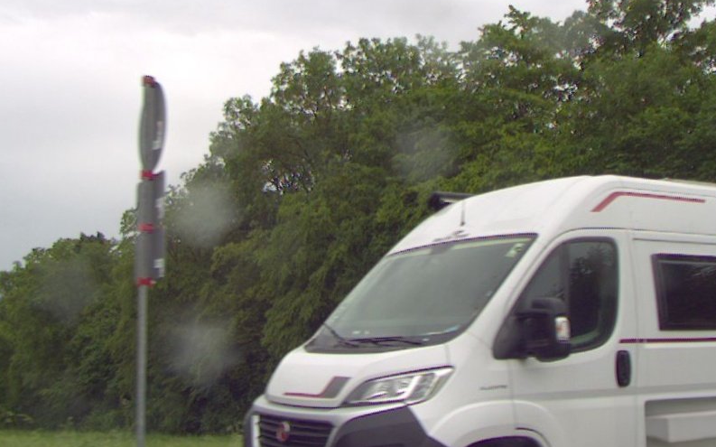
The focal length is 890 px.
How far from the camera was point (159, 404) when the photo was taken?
57.6 metres

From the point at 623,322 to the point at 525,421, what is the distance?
1020 mm

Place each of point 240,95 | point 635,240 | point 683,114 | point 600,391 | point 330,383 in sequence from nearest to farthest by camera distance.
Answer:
point 330,383 < point 600,391 < point 635,240 < point 683,114 < point 240,95

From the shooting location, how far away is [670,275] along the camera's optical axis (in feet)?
21.8

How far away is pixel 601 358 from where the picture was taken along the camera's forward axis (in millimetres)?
5652

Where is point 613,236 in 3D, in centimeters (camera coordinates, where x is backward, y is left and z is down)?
(-593, -166, 9)

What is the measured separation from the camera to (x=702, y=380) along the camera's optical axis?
619 centimetres

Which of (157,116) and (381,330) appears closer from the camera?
(381,330)

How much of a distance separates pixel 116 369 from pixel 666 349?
6980cm

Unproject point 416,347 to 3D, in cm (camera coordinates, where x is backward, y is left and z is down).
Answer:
(-512, -33, 68)

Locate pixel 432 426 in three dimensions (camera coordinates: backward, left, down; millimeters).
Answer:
(-4899, -406, 1082)

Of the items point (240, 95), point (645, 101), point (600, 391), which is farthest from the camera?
point (240, 95)

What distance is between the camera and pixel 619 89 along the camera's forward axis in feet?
93.4

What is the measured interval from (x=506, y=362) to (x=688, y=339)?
5.33 ft

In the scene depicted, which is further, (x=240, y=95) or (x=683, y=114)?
(x=240, y=95)

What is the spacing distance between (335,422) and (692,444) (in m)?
2.61

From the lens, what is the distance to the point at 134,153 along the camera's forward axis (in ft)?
19.5

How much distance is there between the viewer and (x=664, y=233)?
621 centimetres

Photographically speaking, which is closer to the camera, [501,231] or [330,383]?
[330,383]

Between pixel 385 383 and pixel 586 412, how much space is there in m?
1.29

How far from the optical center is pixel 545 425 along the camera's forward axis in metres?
5.33

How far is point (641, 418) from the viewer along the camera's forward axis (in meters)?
5.80

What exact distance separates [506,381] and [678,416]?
1521mm
